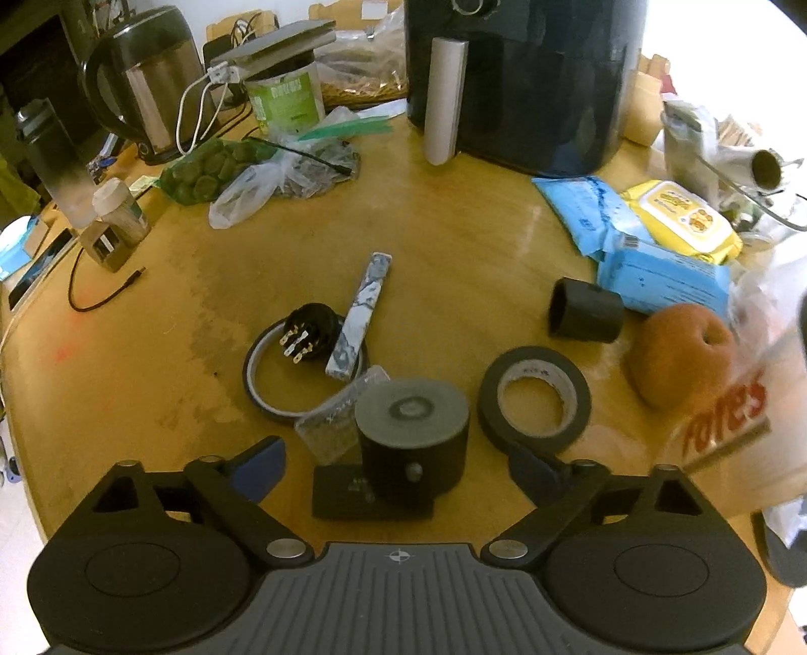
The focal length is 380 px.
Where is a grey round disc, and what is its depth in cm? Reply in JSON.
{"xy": [407, 414], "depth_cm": 18.3}
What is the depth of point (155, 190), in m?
0.421
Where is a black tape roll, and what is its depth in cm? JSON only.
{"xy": [544, 365], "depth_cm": 23.3}
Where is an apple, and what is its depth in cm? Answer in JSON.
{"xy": [679, 362], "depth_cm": 18.5}
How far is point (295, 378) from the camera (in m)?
0.256
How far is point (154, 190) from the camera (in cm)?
42.1
